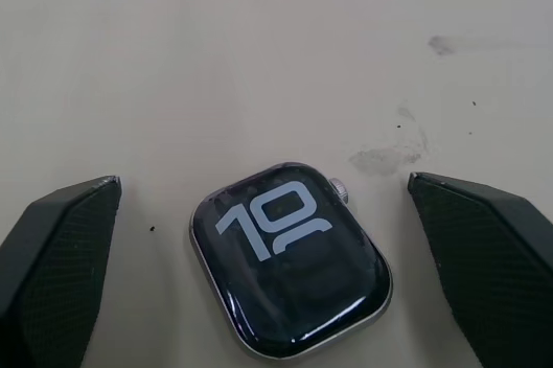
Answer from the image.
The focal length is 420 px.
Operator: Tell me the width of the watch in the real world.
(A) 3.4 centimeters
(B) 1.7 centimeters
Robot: (A) 3.4 centimeters
